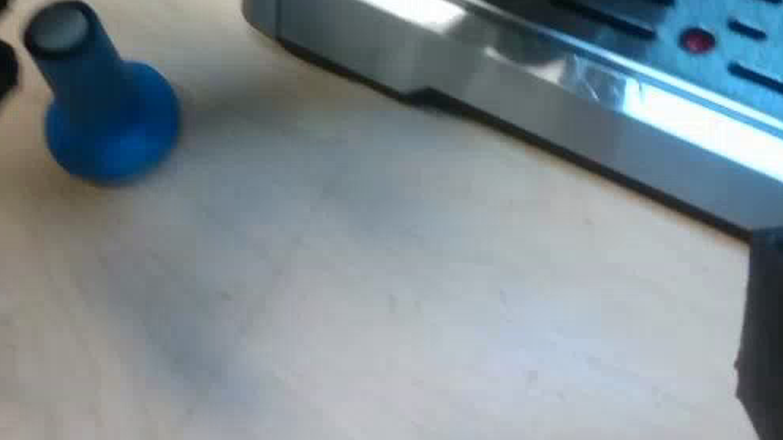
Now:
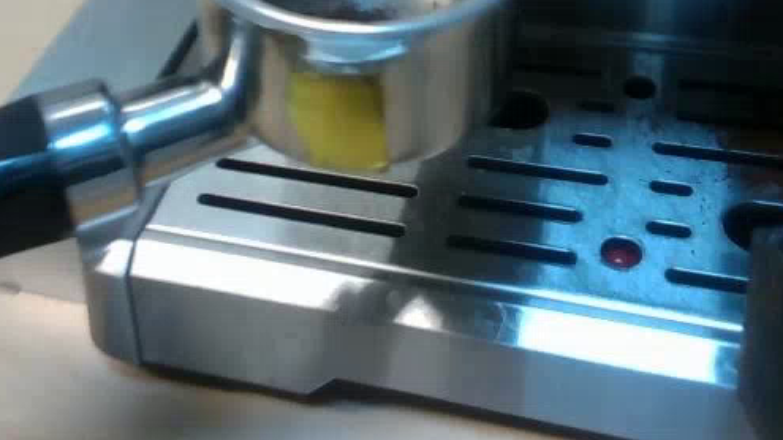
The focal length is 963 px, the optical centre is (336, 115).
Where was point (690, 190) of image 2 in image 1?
[780, 1]
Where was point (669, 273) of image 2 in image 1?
[732, 65]
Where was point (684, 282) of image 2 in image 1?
[742, 76]
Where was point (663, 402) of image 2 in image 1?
[688, 166]
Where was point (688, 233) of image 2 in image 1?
[763, 37]
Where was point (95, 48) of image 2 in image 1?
out of view
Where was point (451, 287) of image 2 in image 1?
[538, 35]
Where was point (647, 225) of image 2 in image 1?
[729, 22]
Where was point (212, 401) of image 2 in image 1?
[326, 82]
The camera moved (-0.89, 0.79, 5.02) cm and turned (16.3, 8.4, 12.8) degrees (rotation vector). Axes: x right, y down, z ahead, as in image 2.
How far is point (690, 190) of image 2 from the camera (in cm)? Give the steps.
Same point in image 1: (780, 1)
Lens distortion: small
Corrected for the turn = (780, 1) rotated by (-16.3, -8.4, -12.8) degrees = (613, 198)
Parallax in x = 613 − 690 = -77 px
Pixels from centre = 613 − 336 = 277 px
Depth = (focal length × move right − pixels from centre × move ahead) / parallax = (963 × (-0.89) − 277 × 5.02) / (-77) = (-857.07 − 1390.54) / (-77) = -2247.61 / (-77) = 29.2 cm
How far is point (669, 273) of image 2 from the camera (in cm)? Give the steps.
Same point in image 1: (732, 65)
Lens distortion: small
Corrected for the turn = (732, 65) rotated by (-16.3, -8.4, -12.8) degrees = (590, 267)
Parallax in x = 590 − 669 = -79 px
Pixels from centre = 590 − 336 = 254 px
Depth = (focal length × move right − pixels from centre × move ahead) / parallax = (963 × (-0.89) − 254 × 5.02) / (-79) = (-857.07 − 1275.08) / (-79) = -2132.15 / (-79) = 27.0 cm
